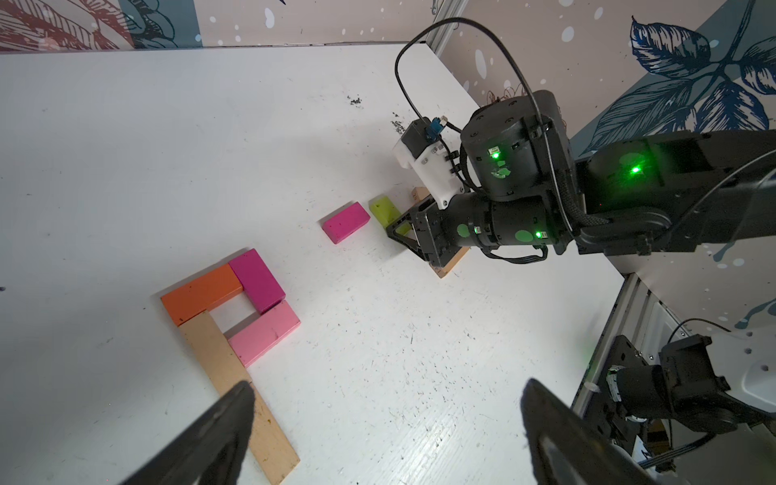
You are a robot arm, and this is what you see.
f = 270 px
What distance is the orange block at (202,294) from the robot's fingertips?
9.3 inches

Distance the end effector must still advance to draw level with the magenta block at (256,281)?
6.6 inches

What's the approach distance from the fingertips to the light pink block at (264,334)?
5.2 inches

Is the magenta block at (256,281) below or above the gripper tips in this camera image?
above

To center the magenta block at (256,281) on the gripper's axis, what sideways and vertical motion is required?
left by 5.2 inches, down by 3.0 inches

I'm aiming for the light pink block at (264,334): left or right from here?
left

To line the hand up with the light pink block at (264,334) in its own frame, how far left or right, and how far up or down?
left by 4.6 inches, down by 4.2 inches

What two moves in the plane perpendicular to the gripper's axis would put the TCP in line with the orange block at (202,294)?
left by 6.8 inches, down by 2.9 inches

